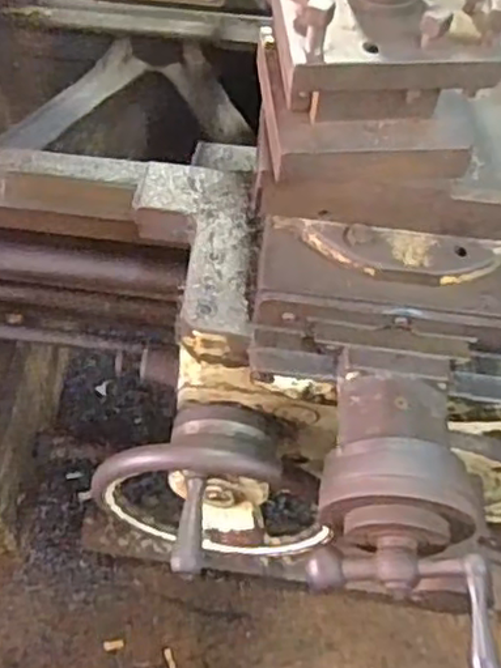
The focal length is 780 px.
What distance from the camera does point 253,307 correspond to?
64.9 centimetres

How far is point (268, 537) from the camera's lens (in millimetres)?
803

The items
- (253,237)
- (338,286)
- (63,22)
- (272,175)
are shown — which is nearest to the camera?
(272,175)

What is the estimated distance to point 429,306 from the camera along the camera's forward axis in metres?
0.62

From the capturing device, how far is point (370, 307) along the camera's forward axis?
0.61 m

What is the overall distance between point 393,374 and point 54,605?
1.01 m

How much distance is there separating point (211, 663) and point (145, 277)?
0.80 meters

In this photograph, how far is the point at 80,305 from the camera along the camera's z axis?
0.94 m

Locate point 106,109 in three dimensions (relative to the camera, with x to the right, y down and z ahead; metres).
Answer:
(-0.200, -0.313, 1.034)

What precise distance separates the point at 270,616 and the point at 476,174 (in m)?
1.04

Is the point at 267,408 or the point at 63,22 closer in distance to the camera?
the point at 267,408

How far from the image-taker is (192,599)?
1435mm

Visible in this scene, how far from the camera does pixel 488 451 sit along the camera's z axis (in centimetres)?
73.9

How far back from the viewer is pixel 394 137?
550 millimetres

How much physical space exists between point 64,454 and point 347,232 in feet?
3.10

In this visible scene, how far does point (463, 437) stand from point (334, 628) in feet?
2.63

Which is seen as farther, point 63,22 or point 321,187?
point 63,22

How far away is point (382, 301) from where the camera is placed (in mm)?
621

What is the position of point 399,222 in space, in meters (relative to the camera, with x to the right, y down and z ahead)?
(0.114, -0.088, 0.606)

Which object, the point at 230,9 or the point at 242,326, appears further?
the point at 230,9

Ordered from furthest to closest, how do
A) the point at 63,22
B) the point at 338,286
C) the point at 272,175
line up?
the point at 63,22 → the point at 338,286 → the point at 272,175

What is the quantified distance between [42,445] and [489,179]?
1.02m

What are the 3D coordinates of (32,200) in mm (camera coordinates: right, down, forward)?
(-221, -135, 762)
